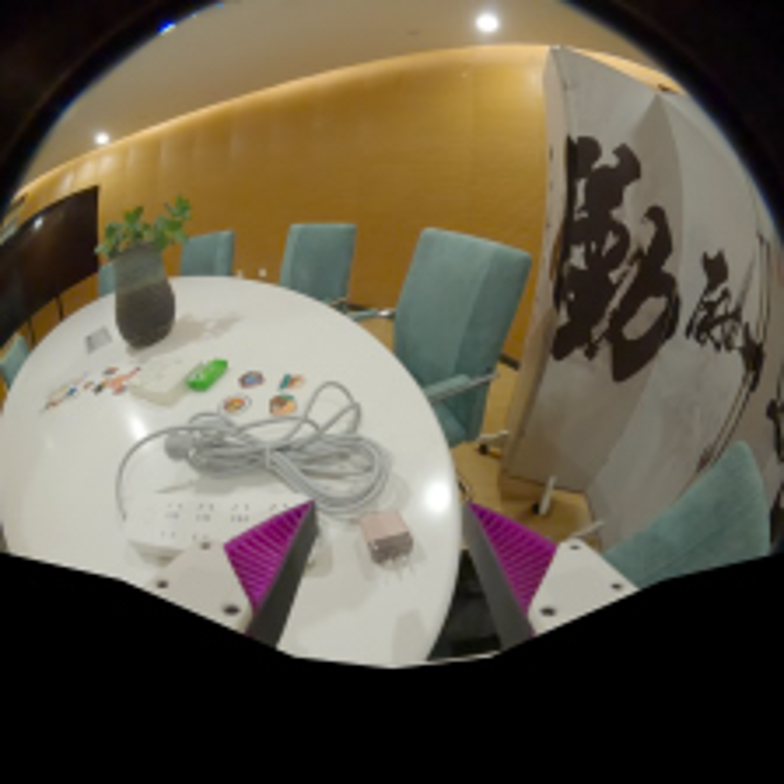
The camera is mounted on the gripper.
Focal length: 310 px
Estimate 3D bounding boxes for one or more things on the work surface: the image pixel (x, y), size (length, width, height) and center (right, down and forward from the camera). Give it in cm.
- coiled grey cable: [211, 442], [41.4, 18.7, 6.8], [-19.1, 9.1, 29.4] cm

